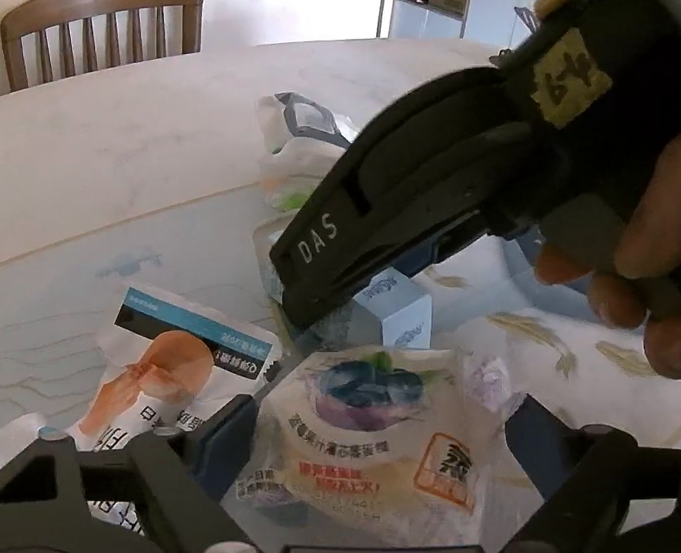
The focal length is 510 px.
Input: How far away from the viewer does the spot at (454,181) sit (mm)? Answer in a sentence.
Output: The spot at (454,181) is at a depth of 94 mm.
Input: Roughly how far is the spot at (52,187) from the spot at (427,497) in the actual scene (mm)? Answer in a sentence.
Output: A string stretched from the spot at (52,187) to the spot at (427,497) would measure 310 mm.
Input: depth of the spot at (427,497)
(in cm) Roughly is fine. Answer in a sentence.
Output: The range from the camera to the spot at (427,497) is 12 cm.
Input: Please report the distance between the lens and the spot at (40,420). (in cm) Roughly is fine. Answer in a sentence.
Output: The spot at (40,420) has a depth from the camera of 16 cm.
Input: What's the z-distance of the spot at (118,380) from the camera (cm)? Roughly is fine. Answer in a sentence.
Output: The camera sees the spot at (118,380) at a depth of 19 cm.
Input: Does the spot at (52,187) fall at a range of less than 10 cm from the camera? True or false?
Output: False
